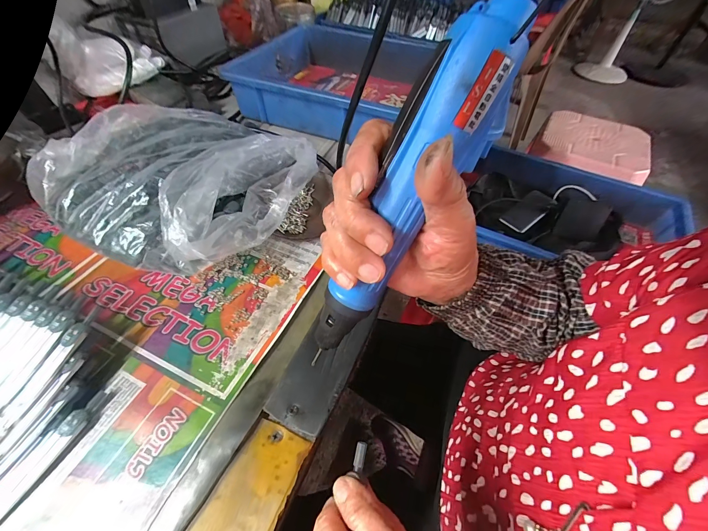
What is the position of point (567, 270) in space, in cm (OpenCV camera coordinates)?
(20.1, 0.5, 28.3)

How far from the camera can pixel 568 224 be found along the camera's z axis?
55.3 cm

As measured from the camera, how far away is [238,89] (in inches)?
19.10

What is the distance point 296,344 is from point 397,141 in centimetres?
20.0

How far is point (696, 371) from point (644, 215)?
60.4cm

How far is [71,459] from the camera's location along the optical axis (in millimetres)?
216

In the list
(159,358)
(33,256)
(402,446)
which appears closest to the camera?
(159,358)

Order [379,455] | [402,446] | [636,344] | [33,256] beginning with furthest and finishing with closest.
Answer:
1. [379,455]
2. [402,446]
3. [33,256]
4. [636,344]

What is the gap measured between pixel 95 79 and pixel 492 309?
2.235 ft

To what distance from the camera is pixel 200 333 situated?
0.280m

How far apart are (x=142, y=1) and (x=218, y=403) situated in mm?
665

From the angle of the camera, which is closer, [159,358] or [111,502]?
[111,502]

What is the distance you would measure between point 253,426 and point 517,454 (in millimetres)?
207

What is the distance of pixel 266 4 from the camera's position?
653 millimetres

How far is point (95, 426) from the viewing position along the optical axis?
0.230 metres

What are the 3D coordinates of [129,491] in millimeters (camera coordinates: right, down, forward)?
(-154, 154, 206)

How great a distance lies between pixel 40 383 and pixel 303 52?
719 mm

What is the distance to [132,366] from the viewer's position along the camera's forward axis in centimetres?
25.9

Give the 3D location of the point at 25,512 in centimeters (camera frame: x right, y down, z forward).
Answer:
(-21.7, 16.3, 19.9)

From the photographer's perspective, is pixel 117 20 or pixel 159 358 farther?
pixel 117 20

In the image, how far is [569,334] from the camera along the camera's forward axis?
0.901ft

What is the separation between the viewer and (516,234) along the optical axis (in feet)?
1.810
